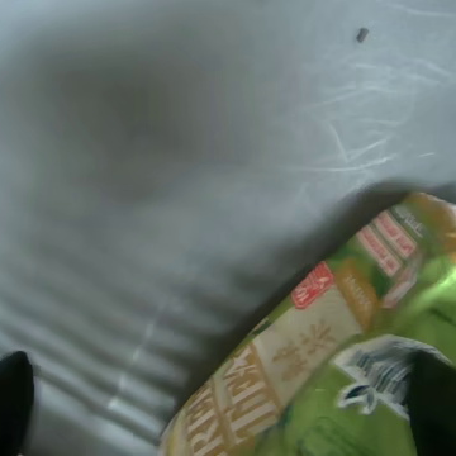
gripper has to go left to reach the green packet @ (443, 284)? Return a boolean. False
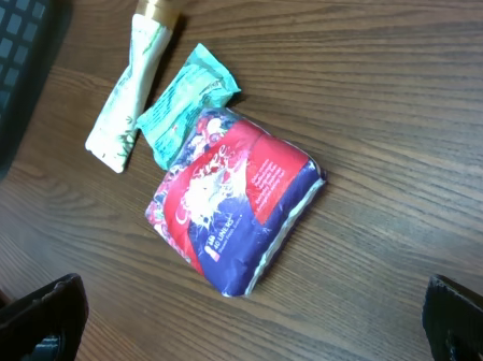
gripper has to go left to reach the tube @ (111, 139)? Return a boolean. True
